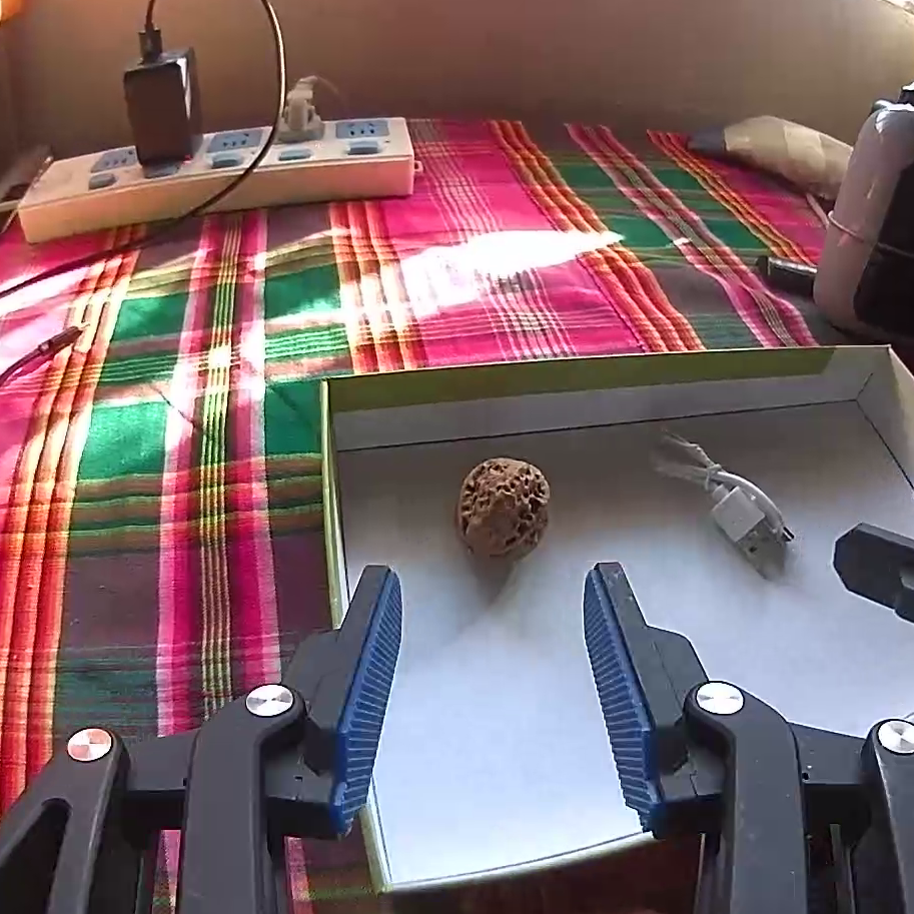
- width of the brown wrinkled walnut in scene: 2.6cm
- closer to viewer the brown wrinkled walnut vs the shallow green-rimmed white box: the shallow green-rimmed white box
